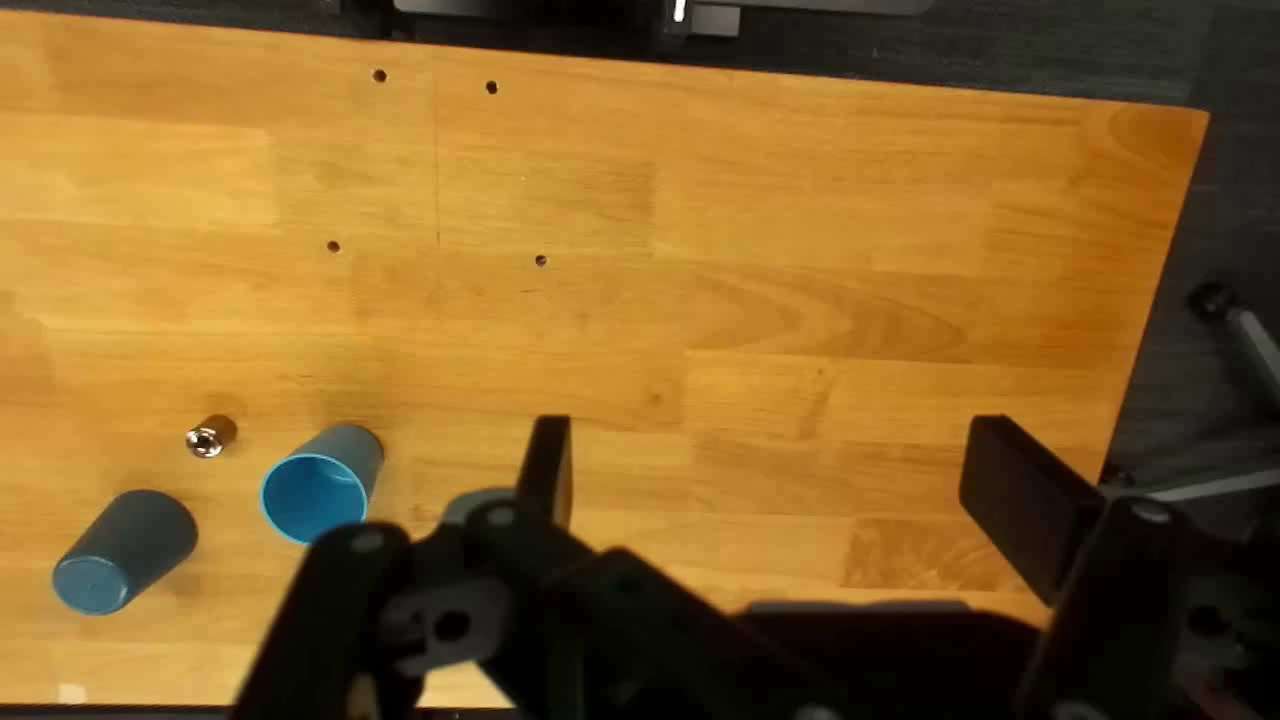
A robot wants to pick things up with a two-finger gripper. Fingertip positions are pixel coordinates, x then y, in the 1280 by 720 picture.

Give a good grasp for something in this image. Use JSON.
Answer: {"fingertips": [[209, 408], [232, 451]]}

